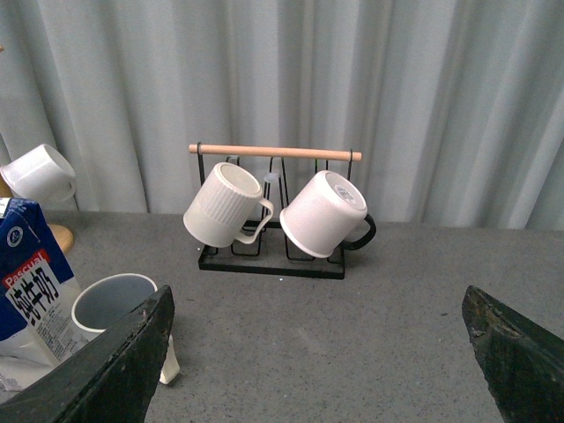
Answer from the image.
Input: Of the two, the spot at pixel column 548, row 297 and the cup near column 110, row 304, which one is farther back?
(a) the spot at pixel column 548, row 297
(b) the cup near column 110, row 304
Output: a
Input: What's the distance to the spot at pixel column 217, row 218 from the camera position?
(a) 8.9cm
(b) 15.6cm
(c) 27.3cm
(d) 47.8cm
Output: d
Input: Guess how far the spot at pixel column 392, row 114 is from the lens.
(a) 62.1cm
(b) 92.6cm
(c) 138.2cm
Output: a
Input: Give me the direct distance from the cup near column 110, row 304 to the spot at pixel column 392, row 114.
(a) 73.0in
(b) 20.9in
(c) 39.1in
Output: b
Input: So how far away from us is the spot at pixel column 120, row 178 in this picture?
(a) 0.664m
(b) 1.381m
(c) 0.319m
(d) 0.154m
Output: a
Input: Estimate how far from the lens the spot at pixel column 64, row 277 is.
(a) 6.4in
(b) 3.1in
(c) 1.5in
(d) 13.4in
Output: d
